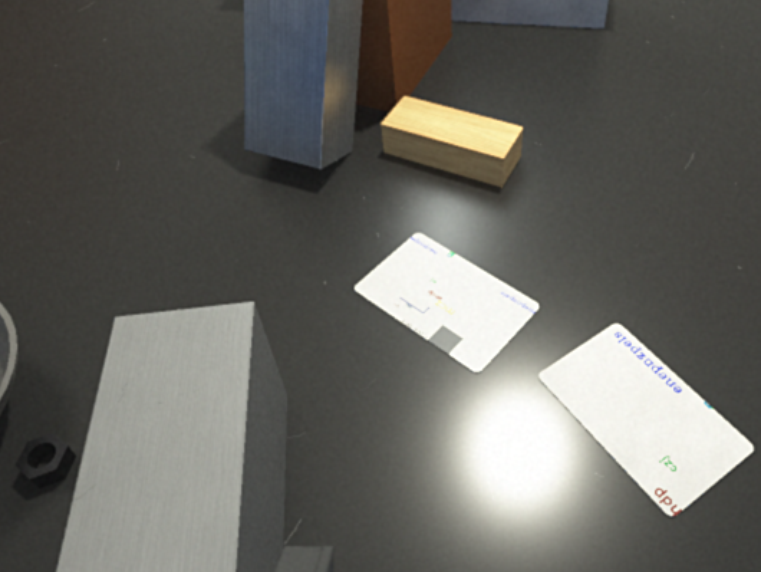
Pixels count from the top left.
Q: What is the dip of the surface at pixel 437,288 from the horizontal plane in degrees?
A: 0 degrees
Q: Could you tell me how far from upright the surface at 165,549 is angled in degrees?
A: 90 degrees
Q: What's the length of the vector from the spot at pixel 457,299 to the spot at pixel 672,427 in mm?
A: 123 millimeters
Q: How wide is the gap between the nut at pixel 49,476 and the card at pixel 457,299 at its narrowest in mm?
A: 153 millimeters
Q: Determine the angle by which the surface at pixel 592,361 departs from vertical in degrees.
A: 90 degrees
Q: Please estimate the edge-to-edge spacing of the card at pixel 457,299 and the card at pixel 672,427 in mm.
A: 23 millimeters
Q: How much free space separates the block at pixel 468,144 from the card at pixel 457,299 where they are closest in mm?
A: 56 millimeters
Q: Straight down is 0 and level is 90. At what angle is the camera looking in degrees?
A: 40 degrees
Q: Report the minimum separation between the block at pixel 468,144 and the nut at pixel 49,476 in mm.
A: 246 millimeters
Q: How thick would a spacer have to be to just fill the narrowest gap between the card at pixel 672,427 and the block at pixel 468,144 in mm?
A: 117 millimeters
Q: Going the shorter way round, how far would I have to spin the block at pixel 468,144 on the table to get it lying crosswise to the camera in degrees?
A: 29 degrees
